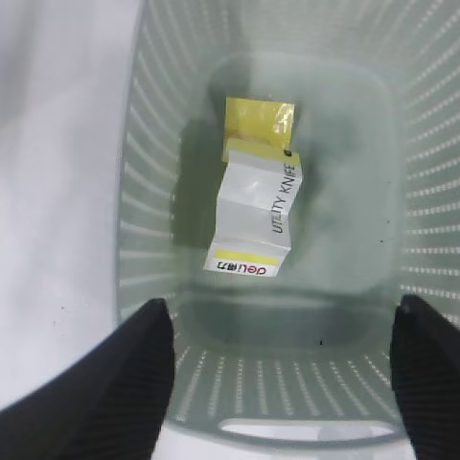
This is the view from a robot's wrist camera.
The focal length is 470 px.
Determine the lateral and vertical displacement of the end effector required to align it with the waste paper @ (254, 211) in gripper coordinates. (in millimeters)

Go 11 millimeters left and 21 millimeters down.

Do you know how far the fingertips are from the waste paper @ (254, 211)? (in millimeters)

Close to 111 millimeters.

